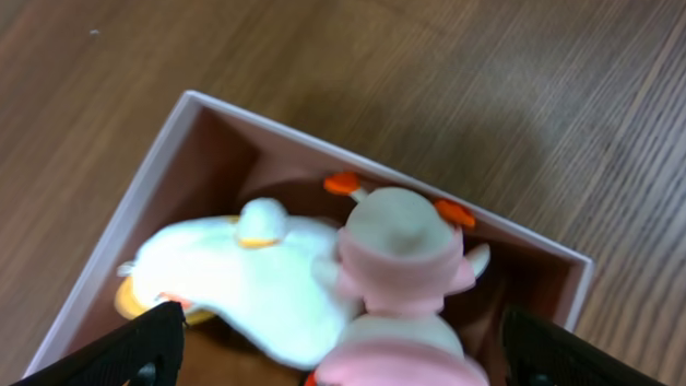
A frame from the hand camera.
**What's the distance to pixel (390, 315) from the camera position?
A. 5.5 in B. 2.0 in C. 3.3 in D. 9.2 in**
A.

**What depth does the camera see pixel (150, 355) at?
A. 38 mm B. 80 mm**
B.

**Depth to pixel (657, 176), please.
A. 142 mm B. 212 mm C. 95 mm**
B.

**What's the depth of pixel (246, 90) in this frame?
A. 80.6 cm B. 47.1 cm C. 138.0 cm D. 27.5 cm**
D.

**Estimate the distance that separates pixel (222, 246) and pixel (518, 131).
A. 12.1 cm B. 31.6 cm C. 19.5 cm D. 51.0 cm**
C.

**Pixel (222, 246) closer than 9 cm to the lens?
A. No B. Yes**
A.

